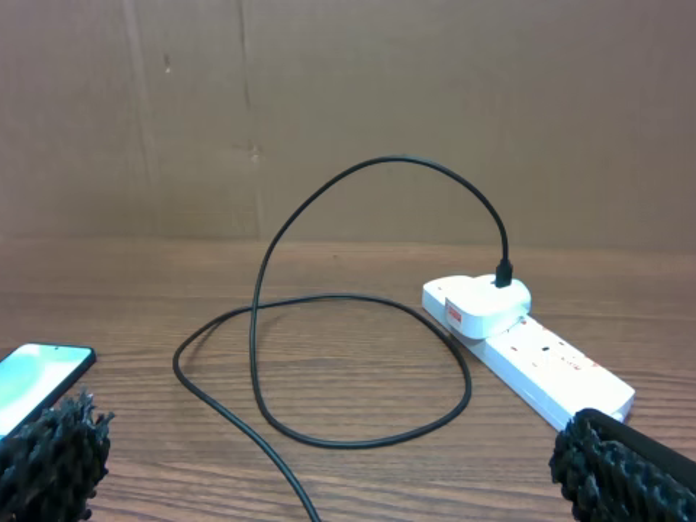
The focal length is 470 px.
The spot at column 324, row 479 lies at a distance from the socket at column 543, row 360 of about 18.9 cm.
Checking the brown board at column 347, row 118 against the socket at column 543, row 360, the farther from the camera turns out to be the brown board.
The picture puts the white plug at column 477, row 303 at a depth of 38.9 cm.
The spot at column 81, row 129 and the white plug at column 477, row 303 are 54.9 cm apart.
